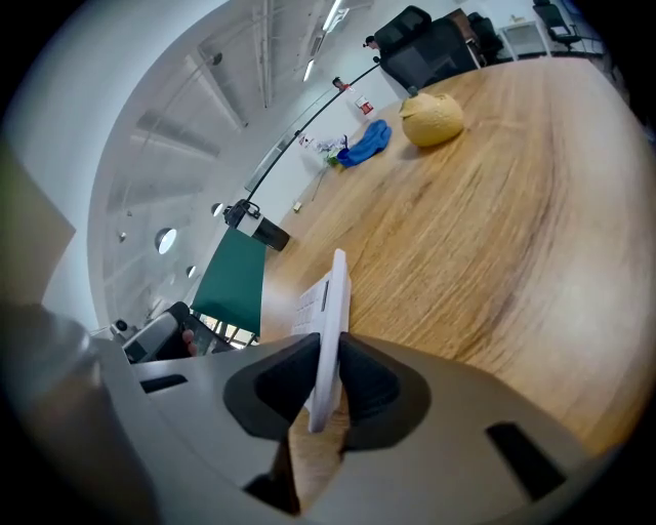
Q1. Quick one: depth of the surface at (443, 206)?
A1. Approximately 13 cm

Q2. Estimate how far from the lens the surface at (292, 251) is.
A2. Approximately 40 cm

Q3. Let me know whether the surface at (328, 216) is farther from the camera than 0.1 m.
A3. Yes

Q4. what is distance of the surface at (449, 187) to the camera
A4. Approximately 13 cm

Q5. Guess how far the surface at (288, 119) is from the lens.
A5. Approximately 404 cm

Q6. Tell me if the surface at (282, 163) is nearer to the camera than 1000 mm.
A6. Yes

